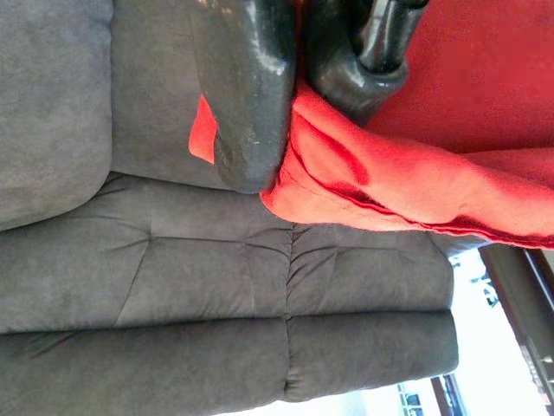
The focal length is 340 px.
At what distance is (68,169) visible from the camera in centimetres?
56.5

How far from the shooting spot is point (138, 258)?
747 millimetres

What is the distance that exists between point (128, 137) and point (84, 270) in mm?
285

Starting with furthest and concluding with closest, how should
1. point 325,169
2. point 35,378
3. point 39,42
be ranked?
point 35,378 > point 39,42 > point 325,169

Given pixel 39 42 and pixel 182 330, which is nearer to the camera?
pixel 39 42

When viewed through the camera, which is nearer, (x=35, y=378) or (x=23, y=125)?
(x=23, y=125)

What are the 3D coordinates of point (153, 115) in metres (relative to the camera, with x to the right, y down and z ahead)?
(-0.212, -0.152, 0.579)

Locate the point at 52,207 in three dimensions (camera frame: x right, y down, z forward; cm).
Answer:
(-42.8, 0.3, 64.4)

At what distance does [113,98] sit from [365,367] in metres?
0.913

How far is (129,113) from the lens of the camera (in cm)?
57.3

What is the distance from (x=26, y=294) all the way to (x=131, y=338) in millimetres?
214

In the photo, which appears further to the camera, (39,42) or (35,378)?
(35,378)

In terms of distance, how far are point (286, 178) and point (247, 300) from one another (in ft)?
2.783

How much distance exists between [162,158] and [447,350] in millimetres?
1062

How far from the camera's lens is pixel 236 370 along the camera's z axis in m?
0.806

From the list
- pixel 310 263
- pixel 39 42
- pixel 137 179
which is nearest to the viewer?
pixel 39 42

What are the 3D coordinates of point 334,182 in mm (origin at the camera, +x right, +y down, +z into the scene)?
(11, -4, 66)

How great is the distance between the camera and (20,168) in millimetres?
501

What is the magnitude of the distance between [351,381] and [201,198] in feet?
2.138

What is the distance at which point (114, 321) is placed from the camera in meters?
0.719

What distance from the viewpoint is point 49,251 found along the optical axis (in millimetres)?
659

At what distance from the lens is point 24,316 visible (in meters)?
0.640

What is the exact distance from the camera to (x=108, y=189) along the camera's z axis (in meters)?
0.731
